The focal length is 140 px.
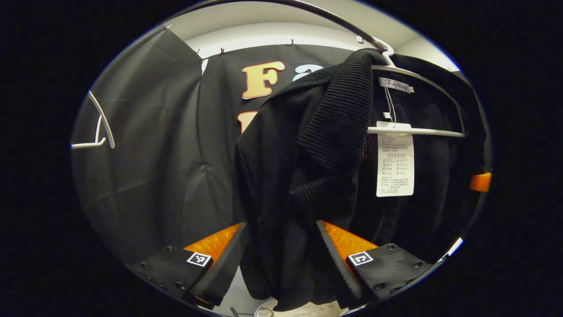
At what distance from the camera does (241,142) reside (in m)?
0.171

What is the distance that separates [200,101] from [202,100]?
0.062 feet

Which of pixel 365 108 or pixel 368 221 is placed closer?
pixel 365 108

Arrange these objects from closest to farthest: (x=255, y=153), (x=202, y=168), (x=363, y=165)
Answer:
(x=363, y=165), (x=255, y=153), (x=202, y=168)

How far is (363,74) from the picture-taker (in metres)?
0.088

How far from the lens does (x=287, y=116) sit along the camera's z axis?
0.144m

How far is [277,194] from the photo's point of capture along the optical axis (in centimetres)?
14.6

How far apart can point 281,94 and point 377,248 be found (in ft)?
0.623

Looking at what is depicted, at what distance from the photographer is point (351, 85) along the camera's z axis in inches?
3.74

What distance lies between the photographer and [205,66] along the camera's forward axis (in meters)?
0.875

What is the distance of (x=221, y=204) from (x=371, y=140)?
102.0 cm

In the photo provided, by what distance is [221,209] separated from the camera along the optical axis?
0.906m

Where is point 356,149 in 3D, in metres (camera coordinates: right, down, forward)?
(0.058, -0.011, 0.100)

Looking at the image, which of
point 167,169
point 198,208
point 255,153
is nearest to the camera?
point 255,153

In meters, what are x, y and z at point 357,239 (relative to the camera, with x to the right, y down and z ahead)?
(0.061, 0.073, 0.085)

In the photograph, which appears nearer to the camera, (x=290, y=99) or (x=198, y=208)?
(x=290, y=99)

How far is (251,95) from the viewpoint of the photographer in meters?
0.825

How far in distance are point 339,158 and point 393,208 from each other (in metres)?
0.113

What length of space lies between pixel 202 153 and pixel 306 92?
0.946 m

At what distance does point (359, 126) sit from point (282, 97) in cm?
9.5

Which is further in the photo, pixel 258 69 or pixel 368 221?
pixel 258 69

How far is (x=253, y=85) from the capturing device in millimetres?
823

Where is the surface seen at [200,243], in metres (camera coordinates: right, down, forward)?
(-0.064, 0.074, 0.079)
